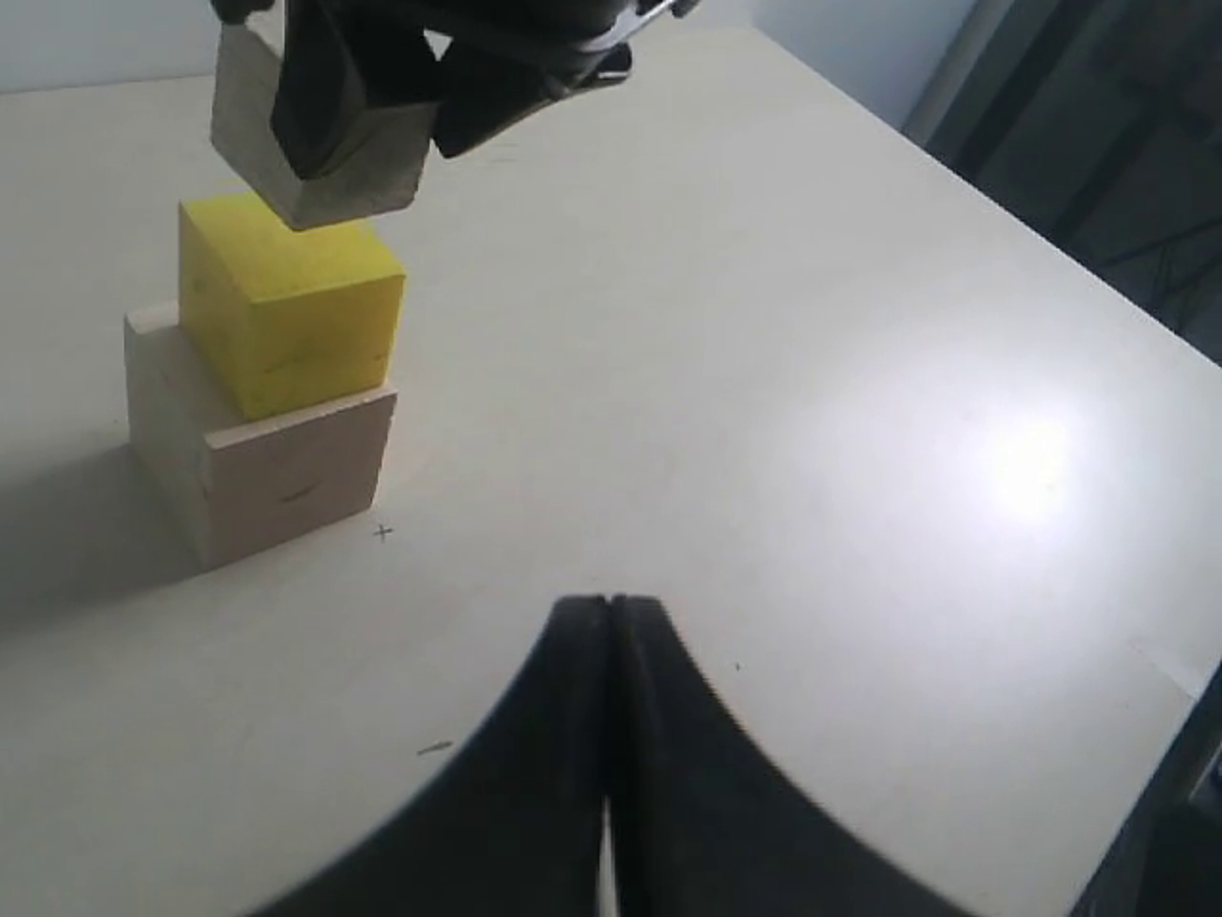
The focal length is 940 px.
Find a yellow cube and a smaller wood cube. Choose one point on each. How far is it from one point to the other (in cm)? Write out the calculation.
Yellow cube: pixel (291, 314), depth ≈ 33.0 cm
Smaller wood cube: pixel (243, 486), depth ≈ 37.0 cm
Offset in the image plane ≈ 7.1 cm
Depth offset = 37.0 - 33.0 = 4.0 cm
Total distance = √(offset in the image plane² + depth offset²) = √(7.1² + 4.0²) = 8.1 cm
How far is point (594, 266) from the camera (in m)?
0.63
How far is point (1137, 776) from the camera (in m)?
0.47
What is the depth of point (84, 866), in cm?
31.2
